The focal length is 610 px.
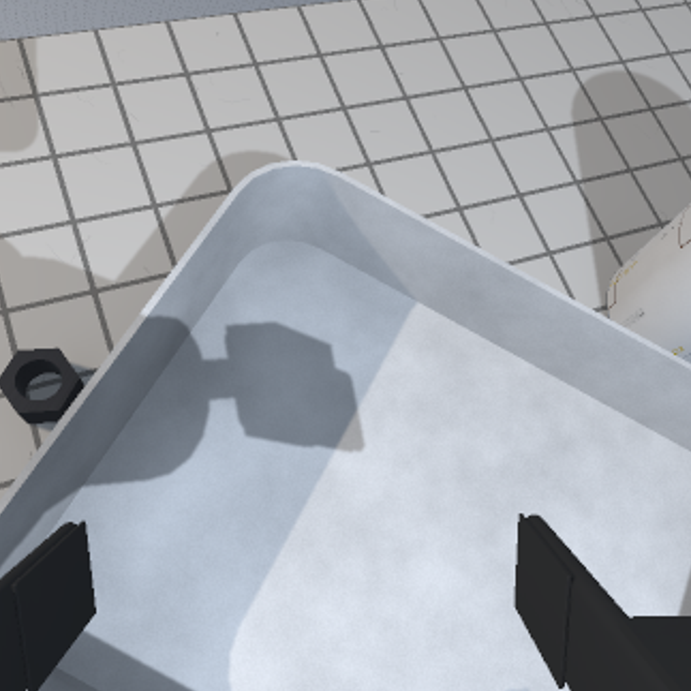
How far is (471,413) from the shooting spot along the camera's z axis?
0.267m

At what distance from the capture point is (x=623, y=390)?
0.266 meters

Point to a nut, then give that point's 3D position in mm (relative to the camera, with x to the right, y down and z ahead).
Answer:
[33,369], at (-122, 10, 238)

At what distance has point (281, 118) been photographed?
322mm

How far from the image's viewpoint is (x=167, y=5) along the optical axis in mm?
1439

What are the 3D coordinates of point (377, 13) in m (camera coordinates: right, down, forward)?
(0.018, -0.182, 0.366)

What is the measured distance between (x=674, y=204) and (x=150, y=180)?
0.275 meters

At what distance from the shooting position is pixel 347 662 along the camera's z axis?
8.41 inches

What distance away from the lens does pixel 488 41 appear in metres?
0.373

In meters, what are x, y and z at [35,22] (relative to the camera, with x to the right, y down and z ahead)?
(-0.642, -0.658, 1.352)

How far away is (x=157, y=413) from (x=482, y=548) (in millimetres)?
144

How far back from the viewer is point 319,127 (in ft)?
1.064

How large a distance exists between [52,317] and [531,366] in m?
0.211

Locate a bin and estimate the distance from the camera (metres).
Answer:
(377, 548), 0.234 metres

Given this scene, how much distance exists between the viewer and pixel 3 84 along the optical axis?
0.301m
